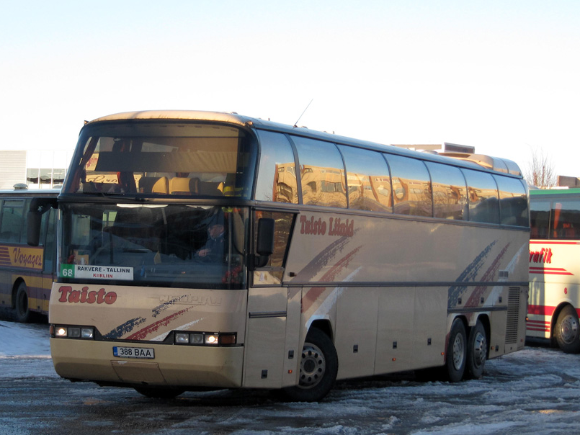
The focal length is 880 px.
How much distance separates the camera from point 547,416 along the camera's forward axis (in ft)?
35.1

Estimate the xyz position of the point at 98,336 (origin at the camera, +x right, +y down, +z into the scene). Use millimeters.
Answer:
(-2106, 1310, 9698)

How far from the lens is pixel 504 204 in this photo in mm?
16448

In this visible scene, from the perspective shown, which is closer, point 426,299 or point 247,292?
point 247,292

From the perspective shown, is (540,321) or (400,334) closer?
(400,334)

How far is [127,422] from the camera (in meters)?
9.26

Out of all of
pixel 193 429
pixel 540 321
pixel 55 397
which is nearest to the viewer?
pixel 193 429

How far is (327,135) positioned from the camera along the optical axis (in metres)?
11.8

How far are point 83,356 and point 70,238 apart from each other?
4.37 ft

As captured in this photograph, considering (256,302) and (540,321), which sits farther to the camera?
(540,321)

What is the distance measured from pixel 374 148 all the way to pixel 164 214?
4114 millimetres

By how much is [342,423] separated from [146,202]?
3230mm

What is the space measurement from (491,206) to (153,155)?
311 inches

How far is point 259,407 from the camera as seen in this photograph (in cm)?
1046

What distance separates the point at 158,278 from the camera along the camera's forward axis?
31.5 feet

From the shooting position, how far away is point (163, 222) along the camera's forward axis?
9.66 meters

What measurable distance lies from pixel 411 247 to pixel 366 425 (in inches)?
166

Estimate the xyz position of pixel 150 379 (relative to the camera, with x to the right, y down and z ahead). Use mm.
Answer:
(-1517, 1773, 9633)

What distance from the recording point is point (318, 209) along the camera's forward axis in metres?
11.1

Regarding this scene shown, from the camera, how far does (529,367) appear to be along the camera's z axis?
55.2 feet

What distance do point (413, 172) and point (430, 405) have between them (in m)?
3.73

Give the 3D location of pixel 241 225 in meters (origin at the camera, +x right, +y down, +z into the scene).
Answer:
(-0.53, 0.08, 9.67)

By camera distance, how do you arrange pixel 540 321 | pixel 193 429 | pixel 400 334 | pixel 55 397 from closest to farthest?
pixel 193 429
pixel 55 397
pixel 400 334
pixel 540 321
